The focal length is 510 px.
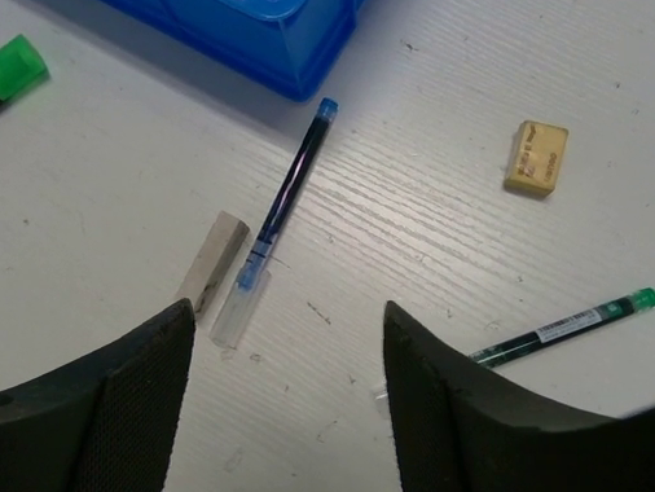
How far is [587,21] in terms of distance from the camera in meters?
0.275

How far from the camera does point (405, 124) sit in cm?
27.4

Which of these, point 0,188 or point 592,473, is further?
point 0,188

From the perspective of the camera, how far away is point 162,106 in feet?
0.951

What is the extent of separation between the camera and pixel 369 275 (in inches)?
10.28

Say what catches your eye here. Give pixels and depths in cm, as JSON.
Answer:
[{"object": "thin dark pen", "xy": [289, 202], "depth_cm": 26.9}, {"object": "beige eraser", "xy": [537, 157], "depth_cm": 25.3}, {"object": "thin green-tipped pen", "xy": [567, 320], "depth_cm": 24.4}, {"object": "short white stick", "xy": [214, 262], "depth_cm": 25.1}]

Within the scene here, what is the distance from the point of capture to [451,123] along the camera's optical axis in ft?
0.891

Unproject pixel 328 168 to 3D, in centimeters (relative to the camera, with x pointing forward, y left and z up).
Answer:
(27.4, 0.0, 4.1)

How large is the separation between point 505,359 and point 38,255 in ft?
0.842

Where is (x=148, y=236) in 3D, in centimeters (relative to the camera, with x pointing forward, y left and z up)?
(27.6, 9.9, 0.5)

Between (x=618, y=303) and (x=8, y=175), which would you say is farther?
(x=8, y=175)

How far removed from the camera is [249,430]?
253 millimetres

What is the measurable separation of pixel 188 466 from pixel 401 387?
0.175 m

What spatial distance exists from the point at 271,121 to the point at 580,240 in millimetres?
172

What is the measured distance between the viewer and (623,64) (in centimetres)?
26.9

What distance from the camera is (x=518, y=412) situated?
7.5cm

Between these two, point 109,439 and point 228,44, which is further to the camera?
point 228,44

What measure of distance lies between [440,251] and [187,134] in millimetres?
154
